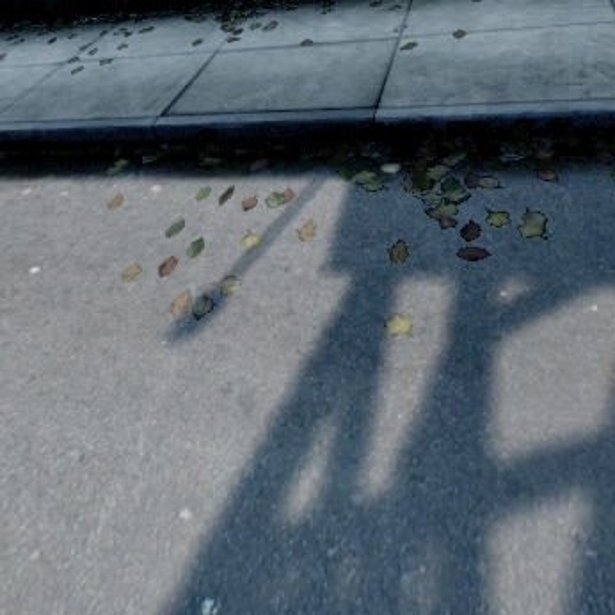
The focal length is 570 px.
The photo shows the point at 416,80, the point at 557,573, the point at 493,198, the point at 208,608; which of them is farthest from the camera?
the point at 416,80

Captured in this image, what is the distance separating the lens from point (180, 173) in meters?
4.37

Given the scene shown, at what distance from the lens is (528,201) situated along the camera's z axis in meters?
3.40

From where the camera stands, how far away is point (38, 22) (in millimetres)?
7308

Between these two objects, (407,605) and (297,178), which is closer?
(407,605)

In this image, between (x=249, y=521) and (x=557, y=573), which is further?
(x=249, y=521)

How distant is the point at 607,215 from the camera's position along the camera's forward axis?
3.20m

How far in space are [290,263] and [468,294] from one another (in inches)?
41.3

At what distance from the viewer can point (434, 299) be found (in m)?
3.01

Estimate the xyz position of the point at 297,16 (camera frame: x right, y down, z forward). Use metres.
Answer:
(-0.11, -3.19, 5.84)

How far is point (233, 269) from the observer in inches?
137

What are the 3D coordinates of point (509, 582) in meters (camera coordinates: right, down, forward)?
(0.69, 0.92, 2.10)

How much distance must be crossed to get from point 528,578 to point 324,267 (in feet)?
5.97

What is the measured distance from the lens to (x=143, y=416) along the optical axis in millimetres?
2849

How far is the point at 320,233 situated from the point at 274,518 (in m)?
1.74

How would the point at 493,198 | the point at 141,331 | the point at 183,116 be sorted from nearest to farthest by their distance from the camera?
1. the point at 141,331
2. the point at 493,198
3. the point at 183,116

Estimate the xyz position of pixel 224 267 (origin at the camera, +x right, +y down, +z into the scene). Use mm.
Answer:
(-506, -265, 3494)

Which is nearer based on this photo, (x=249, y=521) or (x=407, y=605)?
(x=407, y=605)

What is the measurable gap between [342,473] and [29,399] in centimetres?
171

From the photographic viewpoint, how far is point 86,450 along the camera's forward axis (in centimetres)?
278

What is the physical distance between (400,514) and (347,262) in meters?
1.47

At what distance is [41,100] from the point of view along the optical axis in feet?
17.8

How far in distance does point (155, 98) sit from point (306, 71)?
1399 mm
